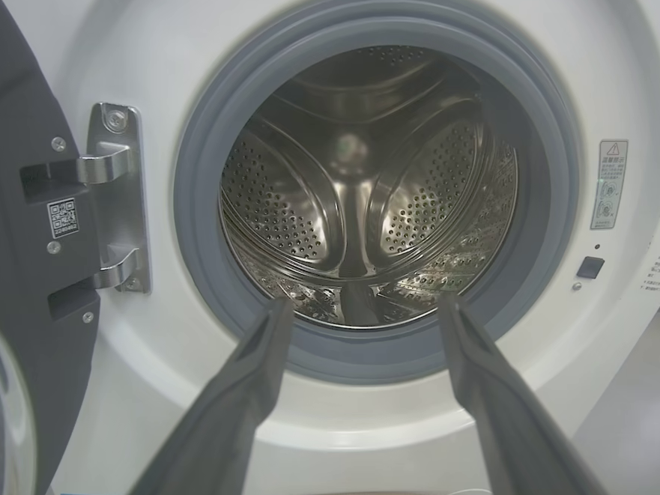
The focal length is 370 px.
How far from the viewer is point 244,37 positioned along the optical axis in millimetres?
220

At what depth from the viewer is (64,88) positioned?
21.9cm

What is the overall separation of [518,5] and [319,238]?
0.457m

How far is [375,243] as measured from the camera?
62.1cm

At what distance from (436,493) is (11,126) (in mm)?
529

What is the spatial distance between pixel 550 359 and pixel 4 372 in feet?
1.399

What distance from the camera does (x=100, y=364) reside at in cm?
31.2

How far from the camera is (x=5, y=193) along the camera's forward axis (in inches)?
6.84

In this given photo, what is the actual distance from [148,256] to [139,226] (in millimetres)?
25

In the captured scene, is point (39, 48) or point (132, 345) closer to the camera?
point (39, 48)

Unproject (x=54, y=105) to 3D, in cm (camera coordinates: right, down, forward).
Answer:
(-13.3, -6.9, 18.9)

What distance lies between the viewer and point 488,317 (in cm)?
34.7

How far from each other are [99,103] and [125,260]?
3.96 inches

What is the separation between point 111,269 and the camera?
0.258 metres

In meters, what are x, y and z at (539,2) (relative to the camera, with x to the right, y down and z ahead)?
(0.130, -0.154, 0.211)

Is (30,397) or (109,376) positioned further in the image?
(109,376)

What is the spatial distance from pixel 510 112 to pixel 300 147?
1.109ft

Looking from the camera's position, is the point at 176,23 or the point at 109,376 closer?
the point at 176,23

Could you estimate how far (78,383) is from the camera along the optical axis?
0.262m

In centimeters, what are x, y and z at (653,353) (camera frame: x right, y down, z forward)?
(96.8, 32.1, 99.6)

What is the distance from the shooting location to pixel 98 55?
21.7cm

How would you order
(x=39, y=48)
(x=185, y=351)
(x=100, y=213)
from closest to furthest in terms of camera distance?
(x=39, y=48) → (x=100, y=213) → (x=185, y=351)

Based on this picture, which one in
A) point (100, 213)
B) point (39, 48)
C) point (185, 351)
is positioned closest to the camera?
point (39, 48)
